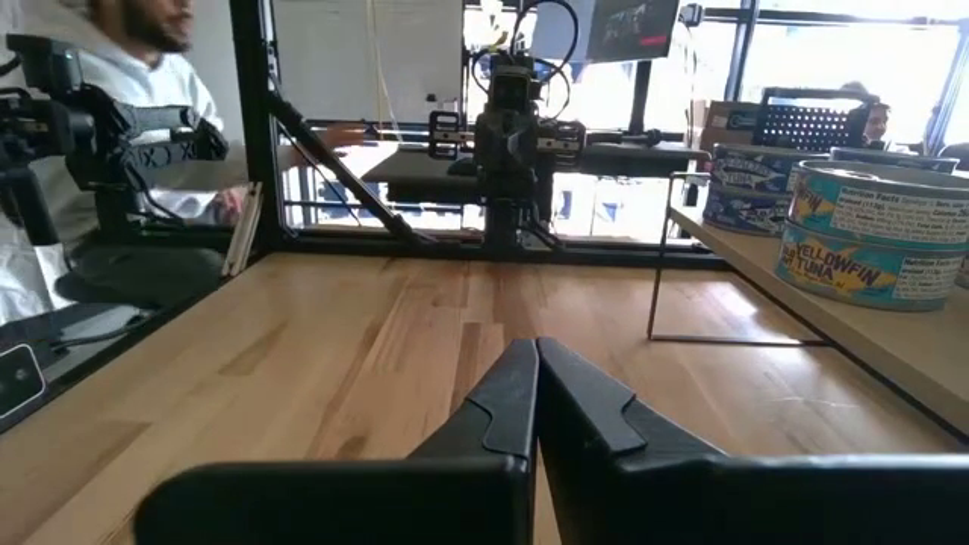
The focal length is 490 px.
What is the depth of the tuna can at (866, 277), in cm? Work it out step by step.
Real size ~ 3.1 cm
Endpoints: (862, 304), (872, 246)
Size in the image = sqrt((872 - 862)**2 + (304 - 246)**2) = 59 px
Depth = focal length * real size / size in the image = 490 * 3.1 / 59 = 25.7 cm
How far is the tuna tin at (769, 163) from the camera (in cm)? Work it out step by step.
Real size ~ 3.4 cm
Endpoints: (766, 190), (771, 147)
Size in the image = sqrt((771 - 766)**2 + (190 - 147)**2) = 43 px
Depth = focal length * real size / size in the image = 490 * 3.4 / 43 = 38.7 cm
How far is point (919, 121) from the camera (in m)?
3.31
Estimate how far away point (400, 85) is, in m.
3.15
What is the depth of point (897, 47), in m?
3.18
